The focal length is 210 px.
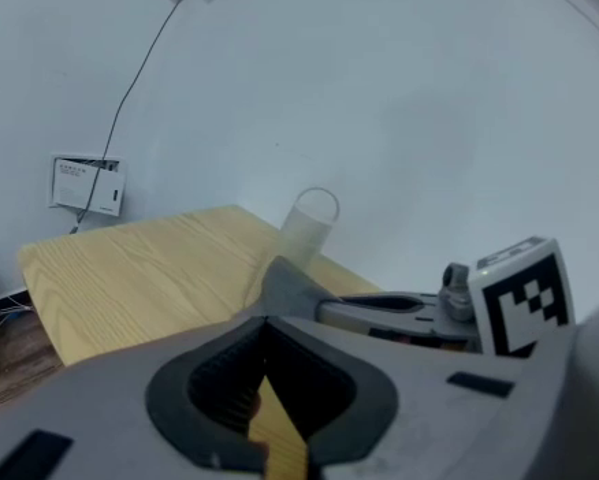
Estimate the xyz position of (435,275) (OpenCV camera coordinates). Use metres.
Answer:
(0.412, 0.114, 0.593)

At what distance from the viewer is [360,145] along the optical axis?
55.4 cm

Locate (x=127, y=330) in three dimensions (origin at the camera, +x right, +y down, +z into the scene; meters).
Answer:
(-0.184, 0.109, 0.175)

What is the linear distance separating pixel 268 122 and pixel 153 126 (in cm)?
57.8

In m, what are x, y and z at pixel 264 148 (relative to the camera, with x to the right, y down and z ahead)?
(-0.108, -0.298, 0.621)

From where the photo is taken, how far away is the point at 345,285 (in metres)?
0.550

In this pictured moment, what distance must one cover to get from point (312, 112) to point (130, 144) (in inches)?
31.49

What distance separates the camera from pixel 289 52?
51.3 cm

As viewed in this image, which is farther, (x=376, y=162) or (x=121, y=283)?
(x=376, y=162)

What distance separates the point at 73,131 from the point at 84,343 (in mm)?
824

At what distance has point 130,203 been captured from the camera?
2.542 feet

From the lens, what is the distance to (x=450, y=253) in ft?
1.858

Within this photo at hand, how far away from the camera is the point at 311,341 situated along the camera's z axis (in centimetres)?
8.9

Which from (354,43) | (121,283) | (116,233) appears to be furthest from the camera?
(354,43)

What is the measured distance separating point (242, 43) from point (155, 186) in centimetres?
72.4

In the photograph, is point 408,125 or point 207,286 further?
point 408,125

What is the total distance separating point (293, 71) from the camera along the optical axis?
53.1 cm

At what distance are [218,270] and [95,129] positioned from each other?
79.6cm

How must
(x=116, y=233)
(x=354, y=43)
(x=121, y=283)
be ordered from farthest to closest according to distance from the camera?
(x=354, y=43), (x=116, y=233), (x=121, y=283)

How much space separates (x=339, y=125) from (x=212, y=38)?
0.639m

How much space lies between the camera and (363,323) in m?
0.161

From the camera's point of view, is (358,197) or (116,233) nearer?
(116,233)

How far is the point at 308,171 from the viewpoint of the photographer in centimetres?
61.0
